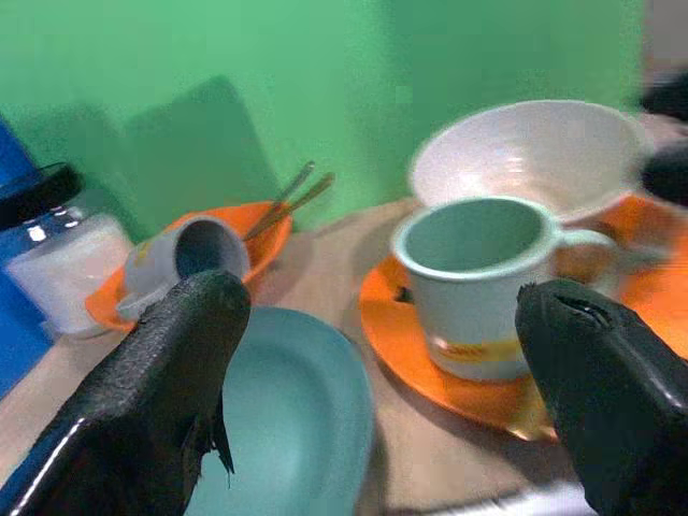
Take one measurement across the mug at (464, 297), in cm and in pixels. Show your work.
Real size ≈ 9.9 cm
Edges: (428, 349), (532, 202)
Size in the image = √((532 - 428)² + (349 - 202)²) = 180 px
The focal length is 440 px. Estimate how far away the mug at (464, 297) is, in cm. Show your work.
Distance from the camera = focal length · real size / size in the image = 440 · 9.9 / 180 = 24.2 cm
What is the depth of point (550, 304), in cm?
8.7
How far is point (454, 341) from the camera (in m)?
0.231
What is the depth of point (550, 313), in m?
0.087
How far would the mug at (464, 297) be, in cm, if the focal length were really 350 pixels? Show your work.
Distance from the camera = focal length · real size / size in the image = 350 · 9.9 / 180 = 19.2 cm
